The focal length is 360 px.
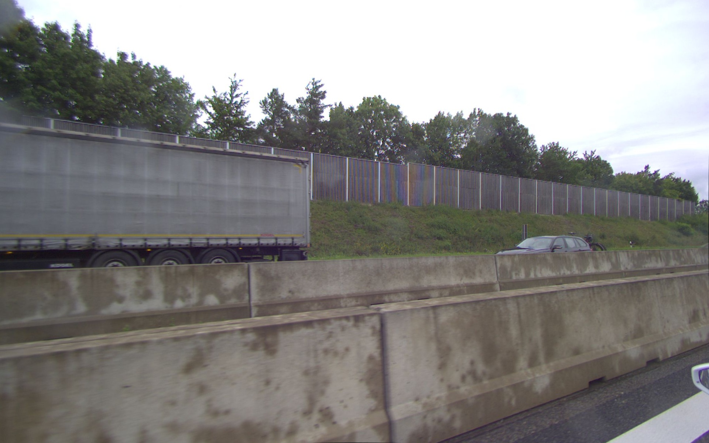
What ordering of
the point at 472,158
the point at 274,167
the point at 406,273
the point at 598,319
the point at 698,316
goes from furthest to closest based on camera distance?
the point at 472,158 → the point at 274,167 → the point at 406,273 → the point at 698,316 → the point at 598,319

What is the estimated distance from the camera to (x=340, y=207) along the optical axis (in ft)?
43.1

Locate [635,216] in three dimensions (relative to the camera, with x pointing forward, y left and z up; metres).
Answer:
(67.48, -51.68, 1.40)

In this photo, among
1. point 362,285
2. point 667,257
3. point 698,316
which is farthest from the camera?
point 667,257

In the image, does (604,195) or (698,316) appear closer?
(698,316)

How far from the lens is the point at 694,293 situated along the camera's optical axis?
5.13m

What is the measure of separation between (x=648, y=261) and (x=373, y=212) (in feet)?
80.5

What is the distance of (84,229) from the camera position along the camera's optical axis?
367 inches

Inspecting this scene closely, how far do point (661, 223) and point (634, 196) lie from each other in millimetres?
6514

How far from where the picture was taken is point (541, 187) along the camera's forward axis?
5522 cm

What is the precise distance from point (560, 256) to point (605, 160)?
228 feet

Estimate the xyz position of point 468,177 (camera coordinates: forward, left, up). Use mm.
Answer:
(47236, -14453, 5905)

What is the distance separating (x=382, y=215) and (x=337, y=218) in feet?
73.3

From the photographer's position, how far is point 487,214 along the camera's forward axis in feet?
147

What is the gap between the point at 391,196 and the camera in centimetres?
4094

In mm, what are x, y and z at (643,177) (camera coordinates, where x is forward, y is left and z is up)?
(72793, -57388, 8992)

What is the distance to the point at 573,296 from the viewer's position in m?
3.65

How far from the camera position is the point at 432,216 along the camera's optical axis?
3805cm

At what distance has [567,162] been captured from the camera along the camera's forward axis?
201 ft

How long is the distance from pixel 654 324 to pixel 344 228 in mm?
9645

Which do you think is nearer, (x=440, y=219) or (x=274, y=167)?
(x=274, y=167)

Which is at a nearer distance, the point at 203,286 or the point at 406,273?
the point at 203,286

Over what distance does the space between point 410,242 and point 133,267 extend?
2800 centimetres
